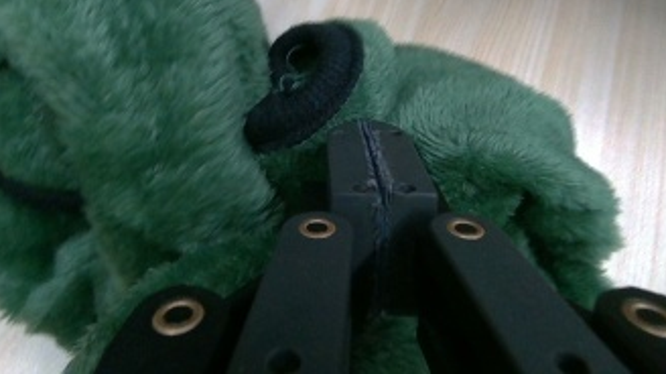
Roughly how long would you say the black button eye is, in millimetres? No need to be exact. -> 28 millimeters
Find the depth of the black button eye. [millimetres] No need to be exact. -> 97 millimeters
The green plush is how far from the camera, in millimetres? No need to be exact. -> 88 millimeters
